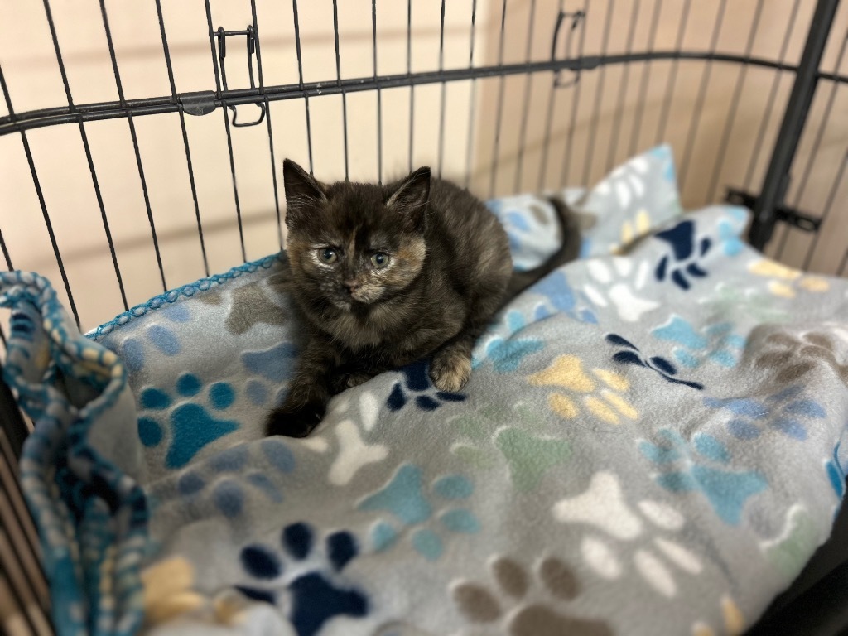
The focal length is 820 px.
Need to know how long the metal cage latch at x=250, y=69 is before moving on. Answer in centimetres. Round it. 6
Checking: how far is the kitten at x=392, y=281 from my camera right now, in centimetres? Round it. 54
